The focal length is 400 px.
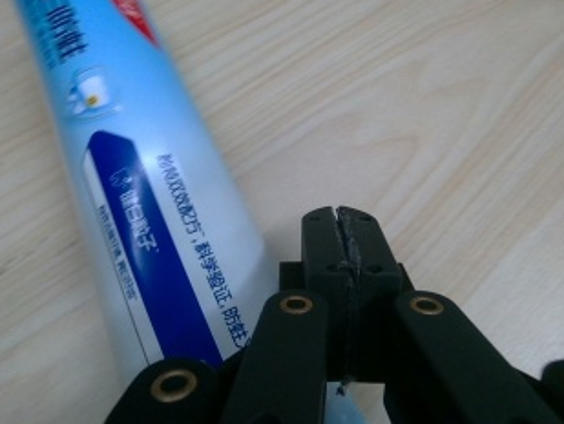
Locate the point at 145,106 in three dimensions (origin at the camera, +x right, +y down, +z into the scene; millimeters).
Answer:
(-39, -30, 114)

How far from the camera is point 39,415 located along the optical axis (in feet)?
0.34

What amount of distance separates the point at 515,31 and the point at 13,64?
0.647 ft

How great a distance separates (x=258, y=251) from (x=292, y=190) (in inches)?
1.63

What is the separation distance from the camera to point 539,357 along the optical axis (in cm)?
11.0

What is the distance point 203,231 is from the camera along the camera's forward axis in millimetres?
107

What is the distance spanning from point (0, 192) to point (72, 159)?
0.03 m

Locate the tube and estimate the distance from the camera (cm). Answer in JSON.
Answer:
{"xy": [143, 194], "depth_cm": 10.7}

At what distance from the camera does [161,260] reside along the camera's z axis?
0.10 meters

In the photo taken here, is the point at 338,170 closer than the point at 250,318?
No

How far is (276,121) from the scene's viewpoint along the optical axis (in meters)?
0.14

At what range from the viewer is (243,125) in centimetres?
13.8

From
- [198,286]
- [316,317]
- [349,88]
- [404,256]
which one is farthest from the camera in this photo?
[349,88]

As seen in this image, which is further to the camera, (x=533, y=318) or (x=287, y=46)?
(x=287, y=46)

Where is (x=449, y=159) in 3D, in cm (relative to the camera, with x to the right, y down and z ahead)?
(5.9, -1.8, 13.5)

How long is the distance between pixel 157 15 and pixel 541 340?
0.18m

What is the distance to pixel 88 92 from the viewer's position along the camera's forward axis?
0.371 feet

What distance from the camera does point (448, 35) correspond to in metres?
0.16
